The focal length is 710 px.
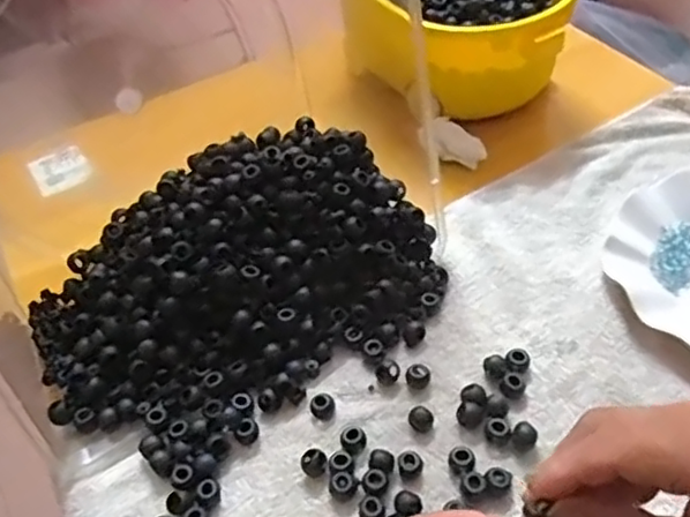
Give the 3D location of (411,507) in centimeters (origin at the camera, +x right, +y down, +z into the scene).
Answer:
(3.6, 13.7, 39.2)

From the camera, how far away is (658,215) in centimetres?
51.3

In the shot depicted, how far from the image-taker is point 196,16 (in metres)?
1.323

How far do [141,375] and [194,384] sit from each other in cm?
3.6

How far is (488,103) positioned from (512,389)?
0.926 ft

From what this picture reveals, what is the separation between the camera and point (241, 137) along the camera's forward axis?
0.535 meters

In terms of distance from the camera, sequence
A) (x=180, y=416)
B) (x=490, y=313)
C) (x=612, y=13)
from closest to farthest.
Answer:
(x=180, y=416)
(x=490, y=313)
(x=612, y=13)

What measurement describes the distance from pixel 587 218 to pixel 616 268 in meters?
0.069

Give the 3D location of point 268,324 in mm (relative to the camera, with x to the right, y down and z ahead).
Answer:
(-50, 43, 462)

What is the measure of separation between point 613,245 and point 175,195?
1.008ft

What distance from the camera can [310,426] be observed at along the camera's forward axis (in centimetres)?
43.8

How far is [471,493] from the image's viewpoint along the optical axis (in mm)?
394

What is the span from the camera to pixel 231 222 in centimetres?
47.2

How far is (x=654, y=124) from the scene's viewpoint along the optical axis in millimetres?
608

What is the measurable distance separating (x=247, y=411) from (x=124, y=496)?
0.087 m

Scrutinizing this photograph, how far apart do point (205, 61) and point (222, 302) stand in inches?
39.84

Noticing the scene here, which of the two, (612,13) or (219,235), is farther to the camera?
(612,13)

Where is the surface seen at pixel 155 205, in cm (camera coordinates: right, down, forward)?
(-13.6, -3.8, 50.2)

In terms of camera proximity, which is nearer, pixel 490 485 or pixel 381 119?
pixel 490 485

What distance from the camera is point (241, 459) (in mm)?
427

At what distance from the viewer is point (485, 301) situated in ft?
1.634

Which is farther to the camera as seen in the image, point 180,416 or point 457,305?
point 457,305

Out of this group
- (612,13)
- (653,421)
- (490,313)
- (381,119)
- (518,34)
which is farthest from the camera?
(612,13)
